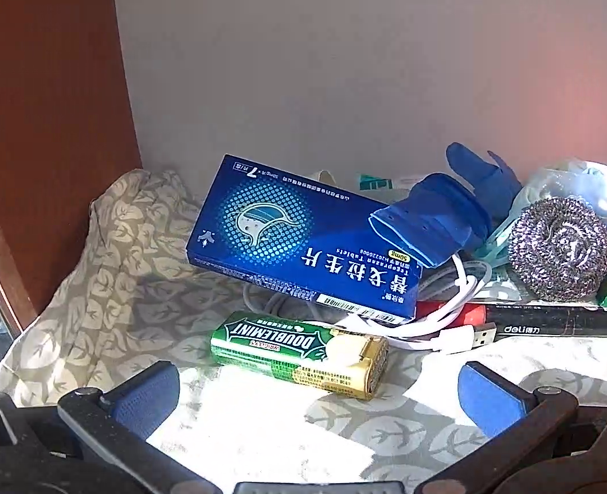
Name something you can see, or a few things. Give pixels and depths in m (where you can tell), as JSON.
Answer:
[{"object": "green gum pack", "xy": [303, 354]}, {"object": "blue tablet box", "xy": [303, 245], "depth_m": 0.159}, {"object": "white cable", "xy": [446, 314]}, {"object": "blue glove", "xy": [441, 222]}, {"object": "leaf-print cloth", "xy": [120, 262]}, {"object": "black marker", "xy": [572, 322]}]

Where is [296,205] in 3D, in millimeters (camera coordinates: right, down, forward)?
(-3, -16, 165)

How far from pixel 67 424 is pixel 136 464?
2.8 centimetres

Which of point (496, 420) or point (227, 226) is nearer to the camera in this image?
point (496, 420)

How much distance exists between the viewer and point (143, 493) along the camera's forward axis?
0.057 metres

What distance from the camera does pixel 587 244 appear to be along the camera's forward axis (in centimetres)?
16.7

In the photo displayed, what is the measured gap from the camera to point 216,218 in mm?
157

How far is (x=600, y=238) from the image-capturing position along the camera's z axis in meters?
0.166

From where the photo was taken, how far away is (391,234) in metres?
0.162

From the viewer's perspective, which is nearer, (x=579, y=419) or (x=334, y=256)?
(x=579, y=419)

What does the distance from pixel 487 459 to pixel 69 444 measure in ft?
0.302

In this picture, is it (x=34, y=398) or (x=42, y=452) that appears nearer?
(x=42, y=452)

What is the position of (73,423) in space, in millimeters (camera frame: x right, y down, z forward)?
(-52, 39, 80)

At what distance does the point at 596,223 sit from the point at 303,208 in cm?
13.8

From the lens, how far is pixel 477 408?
0.367 ft

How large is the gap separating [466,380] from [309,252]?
7.2 centimetres

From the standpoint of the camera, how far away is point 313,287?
0.503 feet

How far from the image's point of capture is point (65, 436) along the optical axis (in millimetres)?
83
